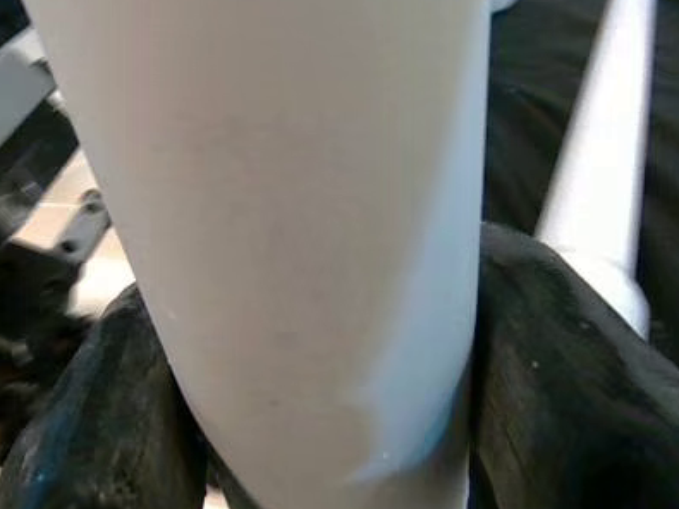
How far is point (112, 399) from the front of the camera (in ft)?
0.20

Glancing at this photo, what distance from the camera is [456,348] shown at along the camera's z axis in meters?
0.07

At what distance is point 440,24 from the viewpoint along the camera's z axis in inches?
2.07

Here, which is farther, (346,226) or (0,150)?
(0,150)

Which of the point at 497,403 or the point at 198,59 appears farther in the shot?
the point at 497,403

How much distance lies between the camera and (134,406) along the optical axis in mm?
63

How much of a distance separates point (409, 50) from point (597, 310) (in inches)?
1.30

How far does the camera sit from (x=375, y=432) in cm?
6.6

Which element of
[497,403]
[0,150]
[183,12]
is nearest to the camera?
[183,12]

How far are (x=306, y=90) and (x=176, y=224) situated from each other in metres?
0.01

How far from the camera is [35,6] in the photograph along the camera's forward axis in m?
0.05

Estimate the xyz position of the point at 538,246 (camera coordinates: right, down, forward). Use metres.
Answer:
(0.022, -0.001, 0.080)

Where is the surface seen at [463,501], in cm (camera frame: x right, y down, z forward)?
(1.4, 2.9, 8.7)

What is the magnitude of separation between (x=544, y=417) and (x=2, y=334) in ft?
0.44

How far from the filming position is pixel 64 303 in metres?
0.18

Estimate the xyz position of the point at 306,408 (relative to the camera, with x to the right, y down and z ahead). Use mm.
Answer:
(-3, 13, 62)

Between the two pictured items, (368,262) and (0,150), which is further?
(0,150)

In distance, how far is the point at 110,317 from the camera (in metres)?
0.07

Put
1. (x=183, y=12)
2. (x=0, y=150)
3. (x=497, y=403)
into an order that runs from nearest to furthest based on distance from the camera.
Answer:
(x=183, y=12) < (x=497, y=403) < (x=0, y=150)

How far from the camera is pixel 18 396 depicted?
164 mm

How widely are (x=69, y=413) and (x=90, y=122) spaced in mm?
26
